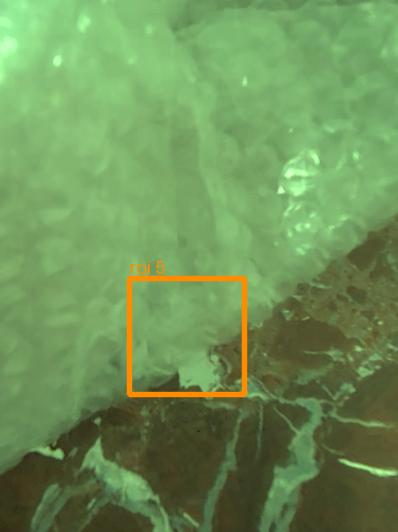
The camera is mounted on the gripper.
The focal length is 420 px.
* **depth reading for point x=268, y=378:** 12.9 centimeters
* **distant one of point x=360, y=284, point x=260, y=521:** point x=360, y=284
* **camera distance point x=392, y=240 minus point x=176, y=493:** 5.6 centimeters
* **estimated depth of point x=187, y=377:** 12.6 centimeters
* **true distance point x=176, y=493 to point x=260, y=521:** 2.1 centimeters
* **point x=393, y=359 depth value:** 13.6 centimeters
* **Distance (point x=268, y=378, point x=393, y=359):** 3.7 centimeters
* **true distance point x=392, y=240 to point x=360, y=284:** 2.4 centimeters
